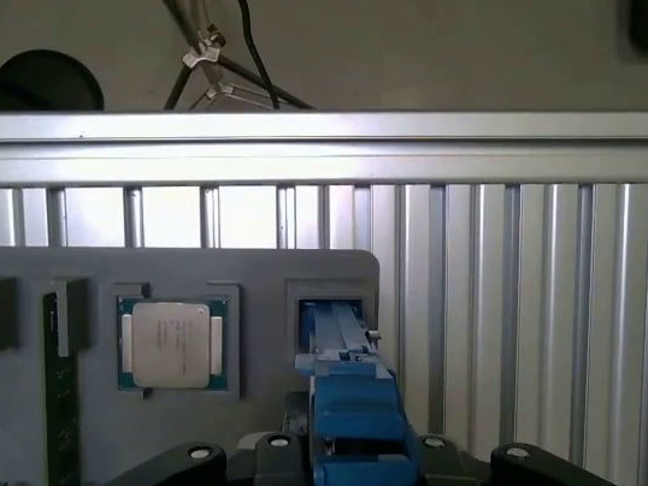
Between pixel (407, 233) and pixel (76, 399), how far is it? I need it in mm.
Looks like 192 mm.
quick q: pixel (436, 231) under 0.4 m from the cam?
yep
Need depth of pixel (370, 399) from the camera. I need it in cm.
The camera is 11.2 cm from pixel (370, 399).
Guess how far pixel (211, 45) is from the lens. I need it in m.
0.792 m or so.
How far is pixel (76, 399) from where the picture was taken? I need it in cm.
Roughly 22.9 cm from the viewpoint.
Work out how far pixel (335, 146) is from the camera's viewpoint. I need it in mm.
The camera is 262 mm from pixel (335, 146).
